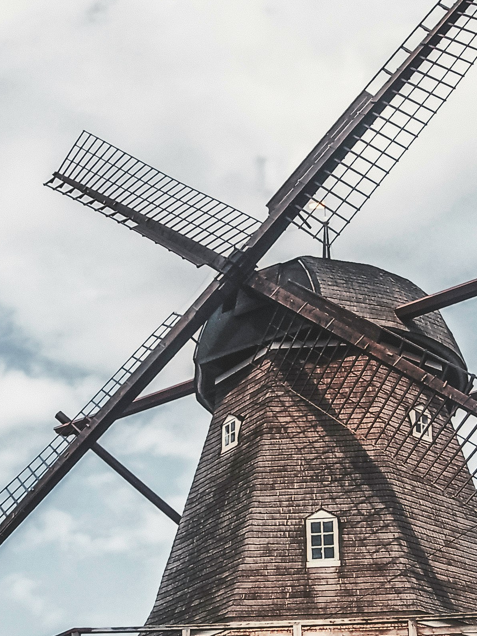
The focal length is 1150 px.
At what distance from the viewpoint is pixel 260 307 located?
15.9 meters

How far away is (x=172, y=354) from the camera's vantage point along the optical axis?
52.7 feet

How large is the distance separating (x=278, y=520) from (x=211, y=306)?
3.60 m

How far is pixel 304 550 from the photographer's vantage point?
44.0 ft

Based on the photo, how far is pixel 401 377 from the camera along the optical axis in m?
15.0

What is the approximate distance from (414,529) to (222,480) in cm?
267

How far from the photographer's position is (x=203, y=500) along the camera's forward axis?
49.7 feet

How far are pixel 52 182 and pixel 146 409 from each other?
13.7 ft

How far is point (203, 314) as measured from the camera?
52.5 feet

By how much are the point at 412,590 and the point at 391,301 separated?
451cm

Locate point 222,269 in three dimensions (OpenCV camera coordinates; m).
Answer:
(-0.21, -0.67, 16.08)

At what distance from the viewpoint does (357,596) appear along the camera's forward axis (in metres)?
12.9

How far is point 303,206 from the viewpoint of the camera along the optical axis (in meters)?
16.3

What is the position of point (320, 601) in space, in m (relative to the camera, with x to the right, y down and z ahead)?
(0.93, 3.21, 12.89)

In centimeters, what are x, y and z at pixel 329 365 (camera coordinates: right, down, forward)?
(122, 64, 1532)

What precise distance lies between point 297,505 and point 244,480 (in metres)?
0.87

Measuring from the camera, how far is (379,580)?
12.9 meters

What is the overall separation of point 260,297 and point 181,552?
3614 mm

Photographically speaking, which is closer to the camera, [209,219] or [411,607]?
[411,607]

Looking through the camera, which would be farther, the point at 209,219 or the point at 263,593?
the point at 209,219
